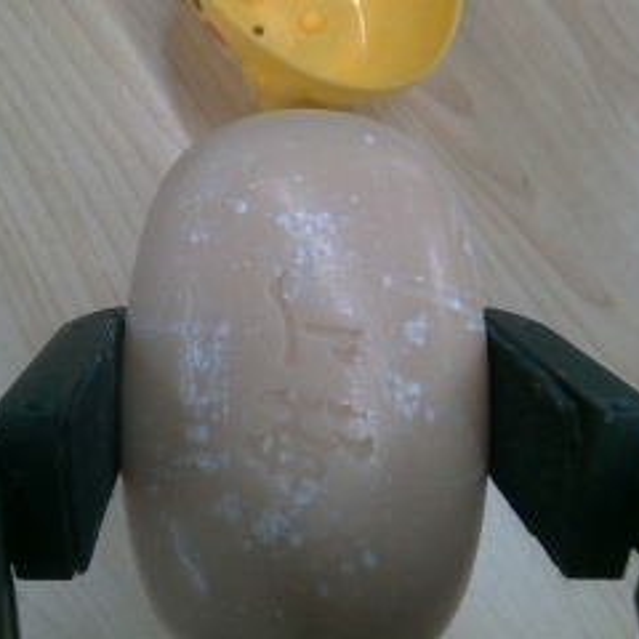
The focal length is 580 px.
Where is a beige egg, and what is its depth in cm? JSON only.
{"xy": [304, 360], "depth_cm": 7.0}
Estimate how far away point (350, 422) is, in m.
0.069
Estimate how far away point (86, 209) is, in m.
0.203
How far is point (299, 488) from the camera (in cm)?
6.9
